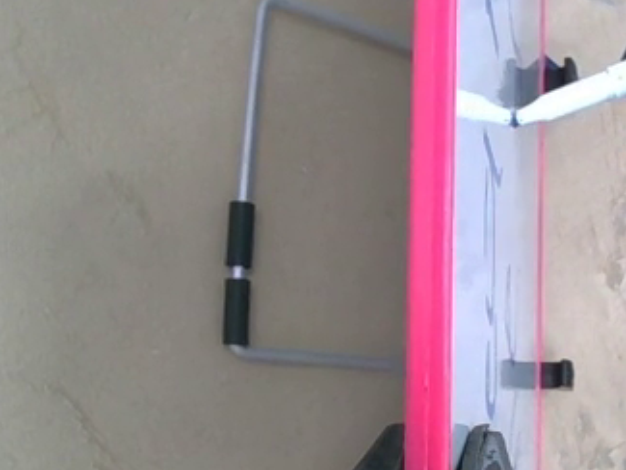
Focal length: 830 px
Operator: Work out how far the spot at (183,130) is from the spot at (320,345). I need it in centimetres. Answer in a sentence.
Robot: Going straight from the spot at (183,130) to the spot at (320,345) covers 10.2 centimetres.
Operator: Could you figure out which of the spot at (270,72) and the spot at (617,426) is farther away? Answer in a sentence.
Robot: Of the spot at (270,72) and the spot at (617,426), the more distant from the viewpoint is the spot at (617,426).
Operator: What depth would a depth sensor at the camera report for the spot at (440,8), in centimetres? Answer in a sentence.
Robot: The estimated depth of the spot at (440,8) from the camera is 11.2 centimetres.
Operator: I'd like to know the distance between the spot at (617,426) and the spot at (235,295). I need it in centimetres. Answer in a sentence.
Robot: Measured in 3D, the distance from the spot at (617,426) to the spot at (235,295) is 22.8 centimetres.
